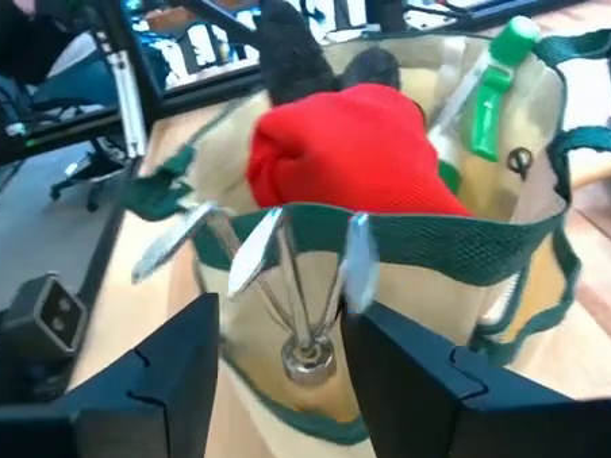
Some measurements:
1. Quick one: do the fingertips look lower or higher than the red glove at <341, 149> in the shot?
In the shot, the fingertips appear lower than the red glove at <341, 149>.
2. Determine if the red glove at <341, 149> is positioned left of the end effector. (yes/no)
No
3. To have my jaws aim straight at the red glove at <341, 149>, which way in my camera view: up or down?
Direction: up.
